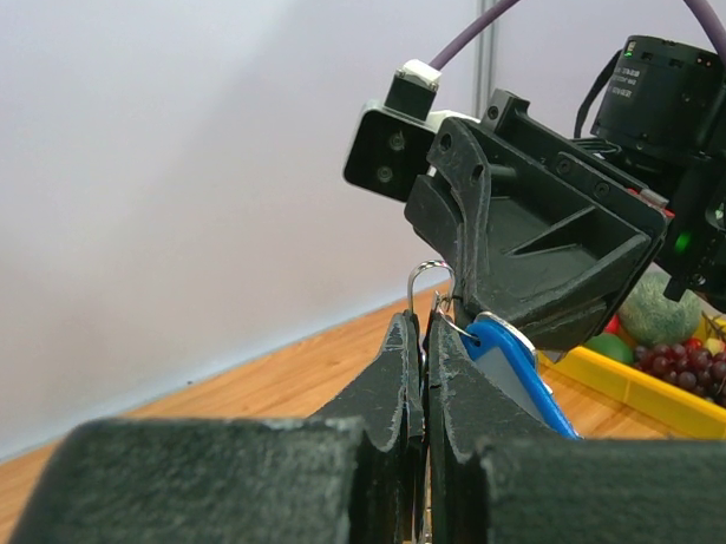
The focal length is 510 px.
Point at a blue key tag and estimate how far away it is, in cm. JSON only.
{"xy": [498, 346], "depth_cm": 12.1}
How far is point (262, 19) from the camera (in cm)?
68.0
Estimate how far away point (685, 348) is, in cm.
70.3
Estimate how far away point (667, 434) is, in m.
0.65
